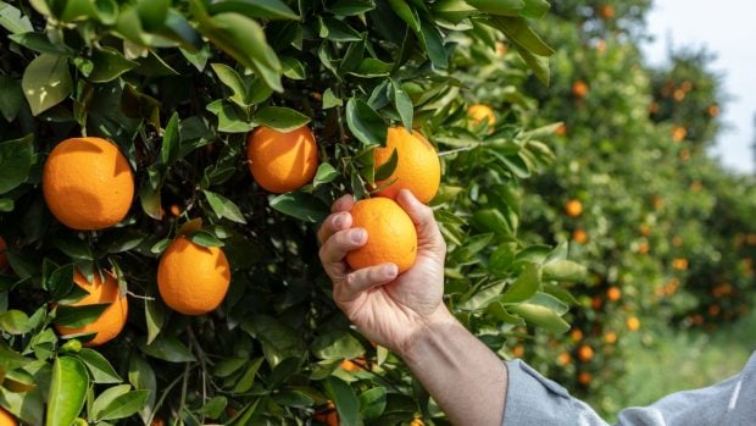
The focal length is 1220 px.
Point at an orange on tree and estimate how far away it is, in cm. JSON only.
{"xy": [88, 183], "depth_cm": 100.5}
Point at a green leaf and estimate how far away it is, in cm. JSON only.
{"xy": [244, 44], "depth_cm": 87.1}
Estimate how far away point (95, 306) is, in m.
1.057
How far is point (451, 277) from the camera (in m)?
1.313
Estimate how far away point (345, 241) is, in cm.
108.3
